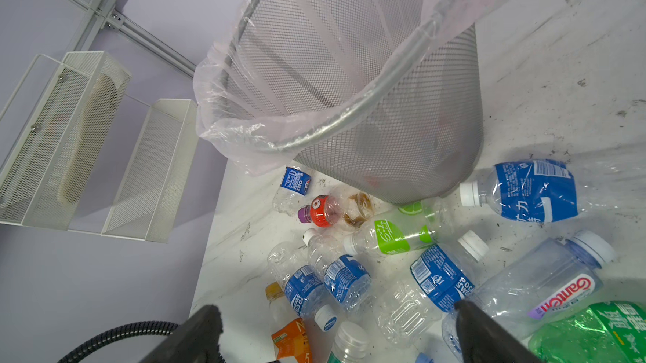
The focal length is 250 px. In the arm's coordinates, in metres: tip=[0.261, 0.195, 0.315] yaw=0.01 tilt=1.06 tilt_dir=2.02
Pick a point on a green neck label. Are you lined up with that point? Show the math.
Green neck label: pixel (347, 358)
Going straight down, the gripper lands at: (476, 303)
Error right in the image: about -0.143 m
Error up in the image: about -0.056 m
Image right, in the arm's axes = (cos(yaw), sin(yaw)) = (cos(0.01), sin(0.01)) = (1.000, 0.010)
Image up, in the arm's axes = (-sin(yaw), cos(yaw)) = (-0.010, 1.000)
Move = error right * image right + error up * image up = -0.143 * (1.000, 0.010) + (-0.056) * (-0.010, 1.000) = (-0.142, -0.057) m
Goal = tip + move = (0.261, 0.195) + (-0.142, -0.057) = (0.119, 0.138) m
Distance to move = sqrt((-0.142)^2 + (-0.057)^2) = 0.153 m
Lined up (within 0.02 m)? 0.153 >= 0.02, so no
